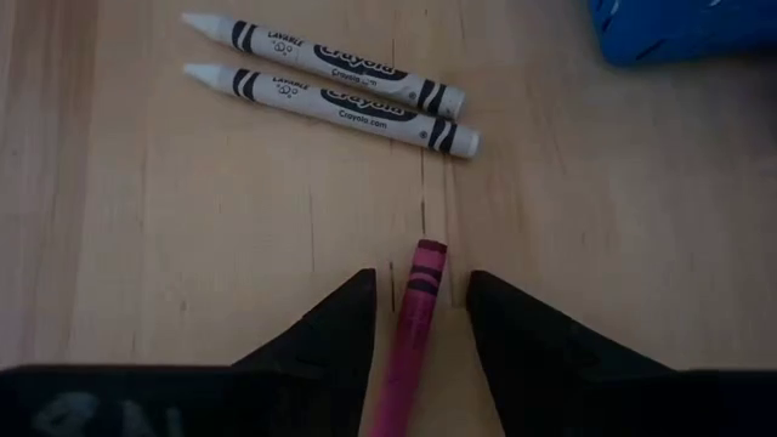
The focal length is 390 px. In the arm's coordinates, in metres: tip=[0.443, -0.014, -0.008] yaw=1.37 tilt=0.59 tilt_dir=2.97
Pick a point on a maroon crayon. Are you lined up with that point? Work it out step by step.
Maroon crayon: pixel (413, 328)
Where the gripper would land: (427, 290)
Offset right in the image ≈ -0.005 m
Offset up in the image ≈ -0.009 m
Image right, in the arm's axes = (cos(yaw), sin(yaw)) = (cos(1.37), sin(1.37)) = (0.199, 0.980)
Image up, in the arm's axes = (-sin(yaw), cos(yaw)) = (-0.980, 0.199)
Move = offset right · image right + offset up · image up = -0.005 · (0.199, 0.980) + (-0.009) · (-0.980, 0.199) = (0.008, -0.007) m
New position = tip + move = (0.443, -0.014) + (0.008, -0.007) = (0.451, -0.021) m
Length of the move = √(0.008² + (-0.007)²) = 0.011 m
Lined up (within 0.02 m)? 0.011 < 0.02, so yes
